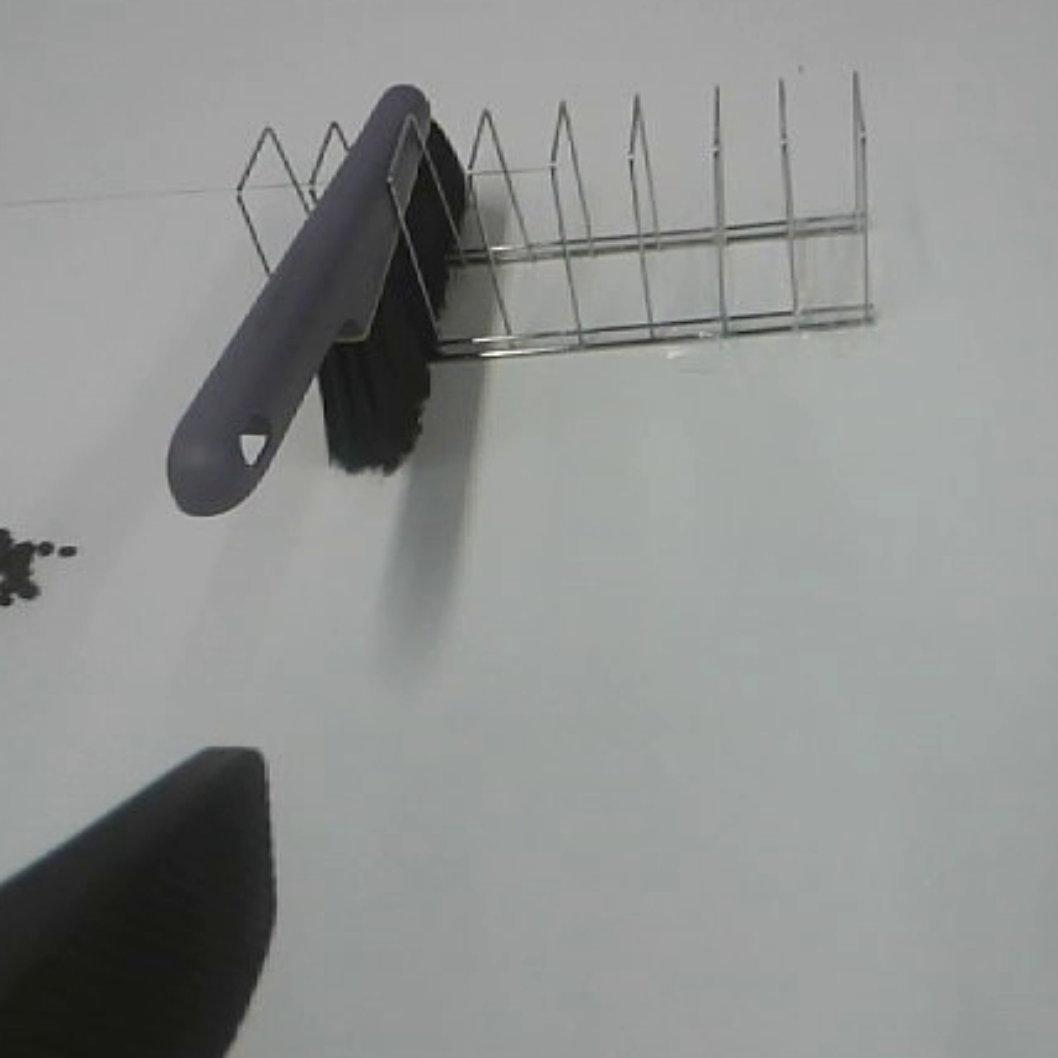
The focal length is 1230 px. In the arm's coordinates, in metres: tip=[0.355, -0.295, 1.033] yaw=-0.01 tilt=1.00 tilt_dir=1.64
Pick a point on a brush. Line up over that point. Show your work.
Brush: at (307, 337)
Where the gripper would land: below the image
Gap right in the image ≈ -0.163 m
Gap up in the image ≈ 0.293 m
Image right, in the arm's axes = (cos(yaw), sin(yaw)) = (cos(-0.01), sin(-0.01)) = (1.000, -0.010)
Image up, in the arm's axes = (-sin(yaw), cos(yaw)) = (0.010, 1.000)
Move = gap right × image right + gap up × image up = -0.163 × (1.000, -0.010) + 0.293 × (0.010, 1.000) = (-0.160, 0.295) m
New position = tip + move = (0.355, -0.295) + (-0.160, 0.295) = (0.195, 0.000) m
Length of the move = √((-0.160)² + 0.295²) = 0.336 m
Lined up before the move (within 0.02 m)? 0.336 ≥ 0.02, so no
